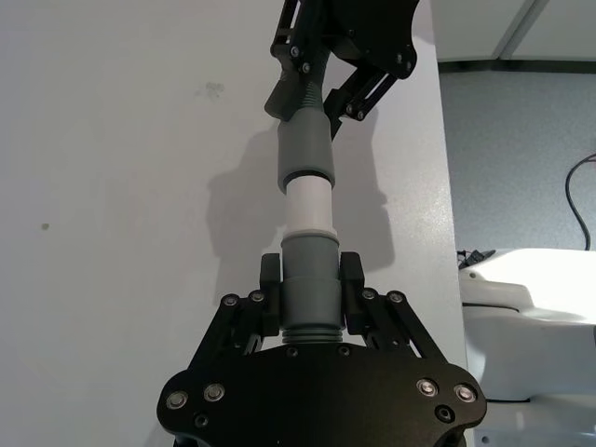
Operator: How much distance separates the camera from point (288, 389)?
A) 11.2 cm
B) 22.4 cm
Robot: A
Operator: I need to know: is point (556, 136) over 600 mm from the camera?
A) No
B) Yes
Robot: B
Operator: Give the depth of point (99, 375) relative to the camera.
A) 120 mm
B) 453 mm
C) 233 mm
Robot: C
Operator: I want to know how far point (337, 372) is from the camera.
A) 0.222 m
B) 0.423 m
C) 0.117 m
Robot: C
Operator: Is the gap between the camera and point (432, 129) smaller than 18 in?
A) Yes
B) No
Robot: A
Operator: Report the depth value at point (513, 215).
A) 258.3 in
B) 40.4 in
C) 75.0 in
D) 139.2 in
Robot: B
